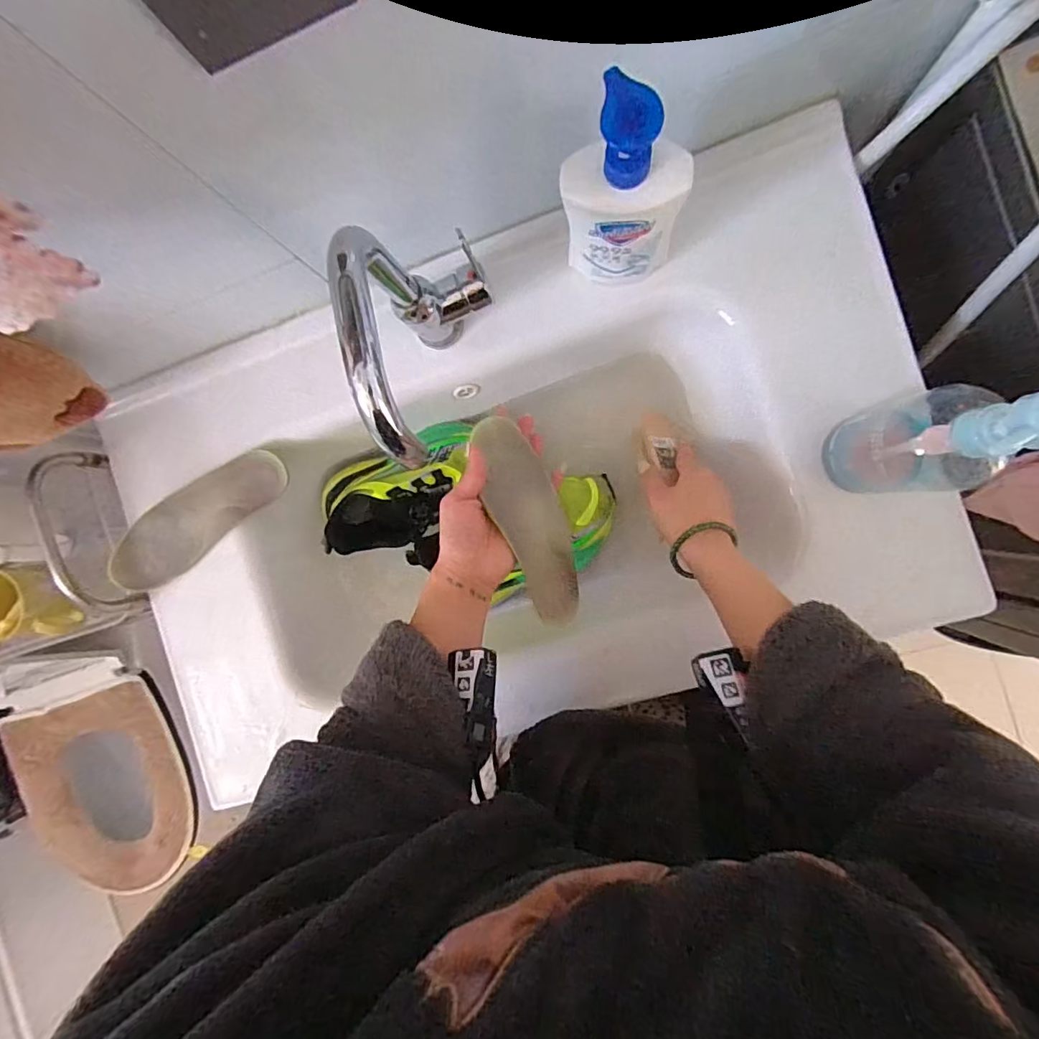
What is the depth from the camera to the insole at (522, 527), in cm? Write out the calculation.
Edges: (489, 417), (565, 620)
Physical size across the view ≈ 20.4 cm
Size in the image = sqrt((565 - 489)^2 + (620 - 417)^2) = 217 px
Focal length ≈ 530 px
Depth = focal length * physical size / size in the image = 530 * 20.4 / 217 = 49.8 cm
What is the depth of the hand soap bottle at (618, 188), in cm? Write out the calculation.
Edges: (652, 87), (586, 278)
Physical size across the view ≈ 15.3 cm
Size in the image = sqrt((652 - 586)^2 + (278 - 87)^2) = 202 px
Depth = focal length * physical size / size in the image = 530 * 15.3 / 202 = 40.1 cm
